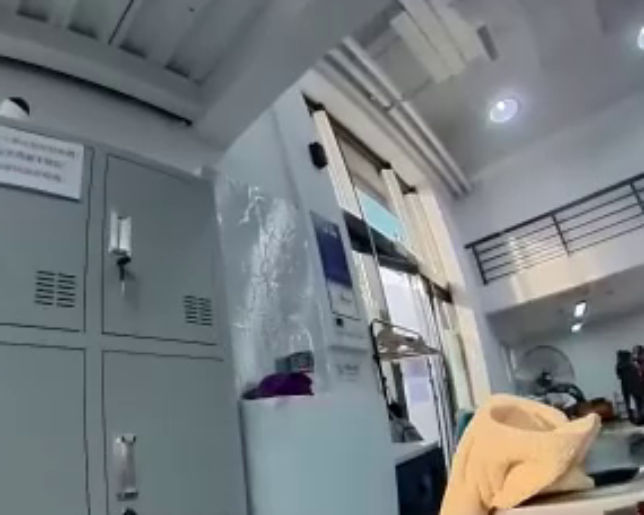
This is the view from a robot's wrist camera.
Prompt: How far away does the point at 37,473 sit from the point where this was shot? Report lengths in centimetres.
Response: 28 centimetres

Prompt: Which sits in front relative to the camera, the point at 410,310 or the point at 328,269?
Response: the point at 328,269

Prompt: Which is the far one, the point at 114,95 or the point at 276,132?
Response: the point at 276,132

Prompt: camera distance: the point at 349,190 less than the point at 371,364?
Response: no

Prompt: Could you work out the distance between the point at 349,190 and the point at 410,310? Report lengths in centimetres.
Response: 149 centimetres

